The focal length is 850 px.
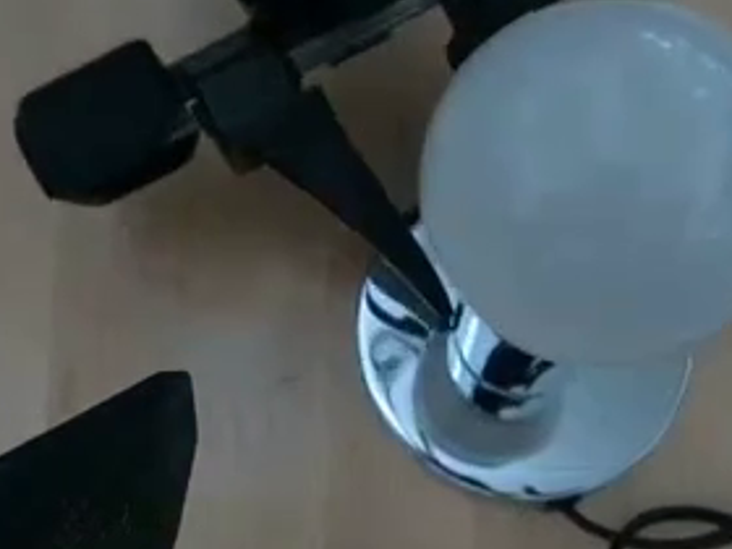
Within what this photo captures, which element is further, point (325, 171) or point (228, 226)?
point (228, 226)

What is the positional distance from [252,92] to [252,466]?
0.109m

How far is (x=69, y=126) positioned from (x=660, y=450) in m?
0.186

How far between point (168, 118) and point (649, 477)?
0.168 m

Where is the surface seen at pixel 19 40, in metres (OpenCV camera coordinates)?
(-0.119, -0.081, 0.296)

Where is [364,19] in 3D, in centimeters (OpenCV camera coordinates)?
(0.0, -6.3, 20.9)

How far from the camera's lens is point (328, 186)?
21.8 centimetres

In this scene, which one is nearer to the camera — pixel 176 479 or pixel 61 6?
pixel 176 479

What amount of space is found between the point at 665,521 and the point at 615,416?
1.30 inches

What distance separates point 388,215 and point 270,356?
63mm

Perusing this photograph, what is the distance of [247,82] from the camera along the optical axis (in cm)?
20.7

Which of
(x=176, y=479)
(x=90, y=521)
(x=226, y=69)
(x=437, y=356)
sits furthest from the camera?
(x=437, y=356)

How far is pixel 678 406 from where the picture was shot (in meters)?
0.249

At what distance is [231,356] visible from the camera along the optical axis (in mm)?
261

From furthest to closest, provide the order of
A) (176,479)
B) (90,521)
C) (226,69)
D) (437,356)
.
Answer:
1. (437,356)
2. (226,69)
3. (176,479)
4. (90,521)

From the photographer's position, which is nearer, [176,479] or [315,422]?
[176,479]

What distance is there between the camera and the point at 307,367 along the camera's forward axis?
260 millimetres

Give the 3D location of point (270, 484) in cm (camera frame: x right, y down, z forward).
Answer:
(-2.7, 6.1, 25.0)

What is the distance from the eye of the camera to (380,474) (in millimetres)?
250

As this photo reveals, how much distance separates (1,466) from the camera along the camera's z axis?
8.0cm

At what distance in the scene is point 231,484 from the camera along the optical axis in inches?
9.83

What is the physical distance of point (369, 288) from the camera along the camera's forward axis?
260mm

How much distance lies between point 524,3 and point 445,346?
0.098m
